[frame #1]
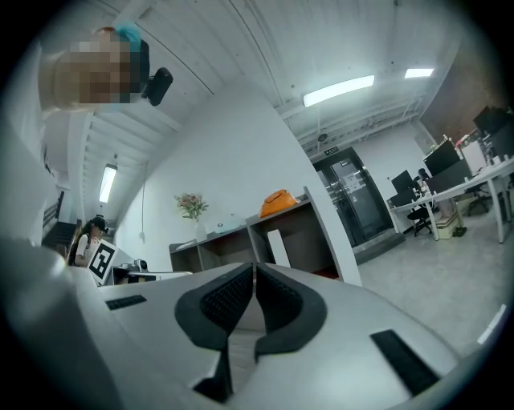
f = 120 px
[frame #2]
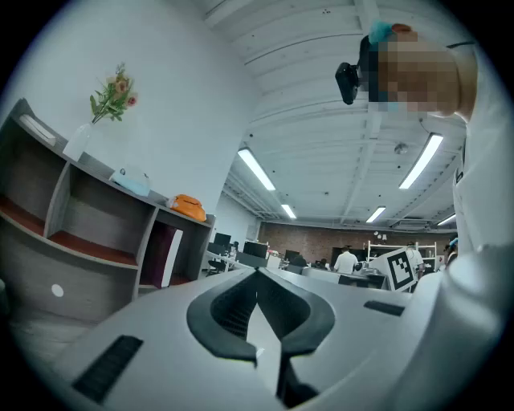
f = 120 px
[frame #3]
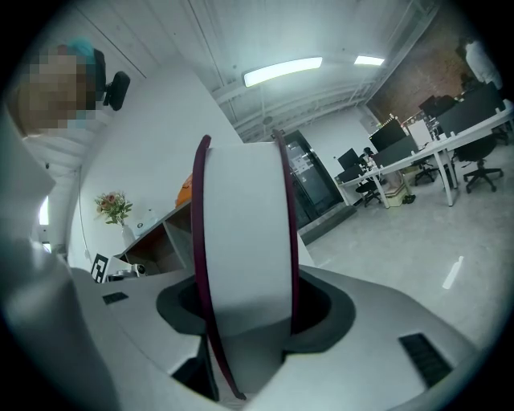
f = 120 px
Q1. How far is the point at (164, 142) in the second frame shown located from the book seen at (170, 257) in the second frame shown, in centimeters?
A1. That's roughly 48.9 cm.

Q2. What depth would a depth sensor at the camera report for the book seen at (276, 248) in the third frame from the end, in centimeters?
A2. I'd say 38.5 cm.

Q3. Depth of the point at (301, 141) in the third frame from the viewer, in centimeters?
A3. About 306.8 cm.

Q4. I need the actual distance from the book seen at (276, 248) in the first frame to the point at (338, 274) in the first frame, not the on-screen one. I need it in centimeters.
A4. About 22.6 cm apart.

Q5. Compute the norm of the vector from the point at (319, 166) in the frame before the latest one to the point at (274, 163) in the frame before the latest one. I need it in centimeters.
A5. About 92.1 cm, straight-line.

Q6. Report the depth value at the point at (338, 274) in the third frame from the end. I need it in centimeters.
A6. The camera is 32.2 cm from the point at (338, 274) in the third frame from the end.

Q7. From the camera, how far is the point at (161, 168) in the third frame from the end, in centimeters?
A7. I'd estimate 127.3 cm.

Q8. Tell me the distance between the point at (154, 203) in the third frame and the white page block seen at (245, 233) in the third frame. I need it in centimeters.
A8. That's roughly 63.0 cm.

